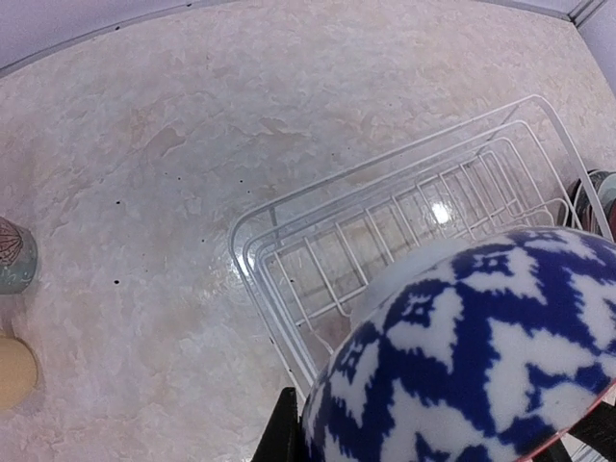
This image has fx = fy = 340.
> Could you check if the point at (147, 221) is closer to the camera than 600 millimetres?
Yes
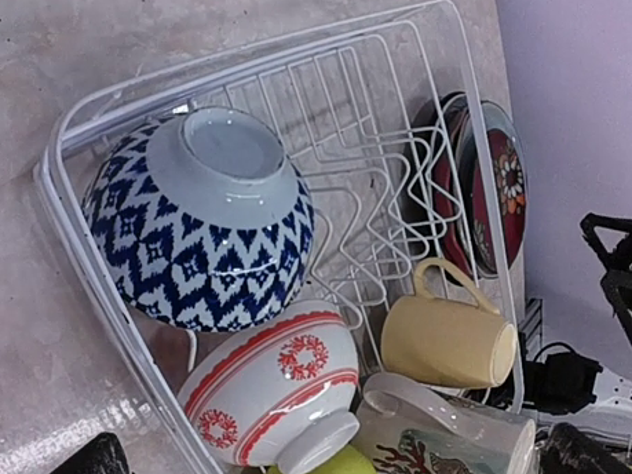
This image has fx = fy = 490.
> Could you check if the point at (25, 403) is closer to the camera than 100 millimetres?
No
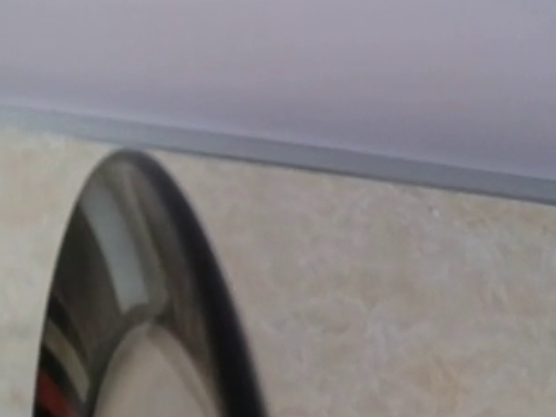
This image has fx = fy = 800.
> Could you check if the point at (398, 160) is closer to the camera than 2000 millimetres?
Yes
